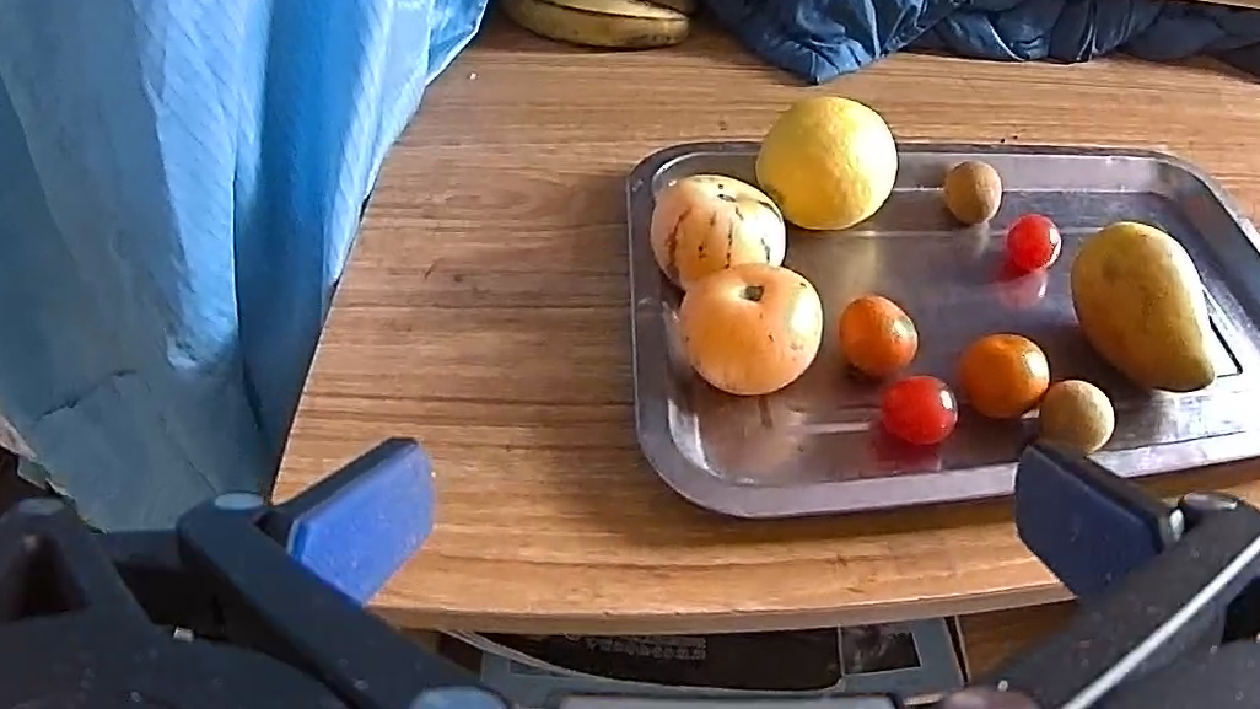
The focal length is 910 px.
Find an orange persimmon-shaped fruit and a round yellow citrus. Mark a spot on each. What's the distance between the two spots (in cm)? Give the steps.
Orange persimmon-shaped fruit: pixel (750, 328), depth ≈ 28.7 cm
Round yellow citrus: pixel (828, 162), depth ≈ 35.7 cm
Difference in the image plane ≈ 6.6 cm
Depth difference = 35.7 − 28.7 = 7.0 cm
Distance = √(difference in the image plane² + depth difference²) = √(6.6² + 7.0²) = 9.6 cm
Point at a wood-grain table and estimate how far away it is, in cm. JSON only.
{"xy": [496, 310], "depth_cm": 33.5}
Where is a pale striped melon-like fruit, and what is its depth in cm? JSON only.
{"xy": [717, 230], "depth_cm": 31.8}
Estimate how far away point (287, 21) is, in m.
0.34
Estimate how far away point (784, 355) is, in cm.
28.9
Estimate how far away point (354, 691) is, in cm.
6.1
